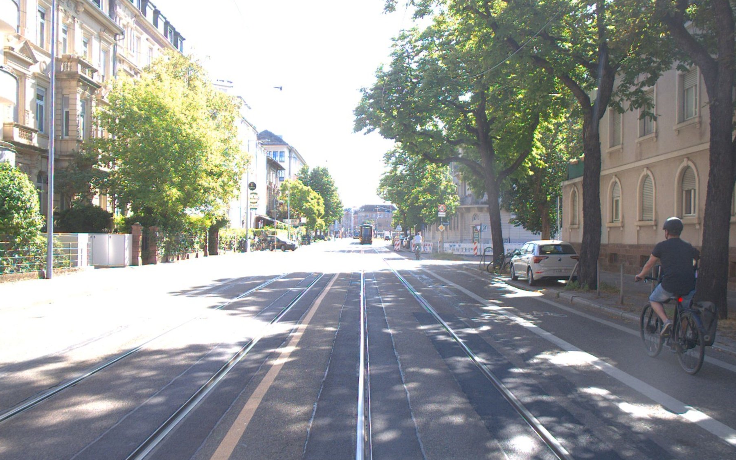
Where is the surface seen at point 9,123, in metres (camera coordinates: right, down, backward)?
(-15.58, -4.43, -28.67)

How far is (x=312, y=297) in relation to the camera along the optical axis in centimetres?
1618

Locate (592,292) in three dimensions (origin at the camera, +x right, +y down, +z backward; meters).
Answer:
(5.98, 1.60, -17.64)

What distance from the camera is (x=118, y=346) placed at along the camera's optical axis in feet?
29.3

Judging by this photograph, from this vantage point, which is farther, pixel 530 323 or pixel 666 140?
pixel 666 140

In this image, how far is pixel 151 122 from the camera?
31.2 meters

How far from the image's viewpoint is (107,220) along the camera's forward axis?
108ft

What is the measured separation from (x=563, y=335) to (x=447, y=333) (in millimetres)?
1906

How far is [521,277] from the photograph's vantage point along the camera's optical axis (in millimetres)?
25791

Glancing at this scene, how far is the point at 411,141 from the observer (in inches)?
1219

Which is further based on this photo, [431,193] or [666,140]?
[431,193]

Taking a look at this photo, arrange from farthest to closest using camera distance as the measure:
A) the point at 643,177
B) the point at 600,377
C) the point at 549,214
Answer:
the point at 549,214, the point at 643,177, the point at 600,377

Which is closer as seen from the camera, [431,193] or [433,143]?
[433,143]

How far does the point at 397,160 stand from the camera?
75.3 meters

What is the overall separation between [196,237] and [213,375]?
32.4 metres

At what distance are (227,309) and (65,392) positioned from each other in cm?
699

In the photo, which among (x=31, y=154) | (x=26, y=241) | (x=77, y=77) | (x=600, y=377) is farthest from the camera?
(x=77, y=77)

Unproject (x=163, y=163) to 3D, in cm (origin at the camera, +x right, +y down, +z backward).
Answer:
(-952, -294, -3077)

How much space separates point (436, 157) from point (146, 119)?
14.3 metres

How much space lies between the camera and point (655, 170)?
23.8 metres

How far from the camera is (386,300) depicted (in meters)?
15.9

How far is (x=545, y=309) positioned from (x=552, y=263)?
7231 mm

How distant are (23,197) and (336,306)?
1019cm
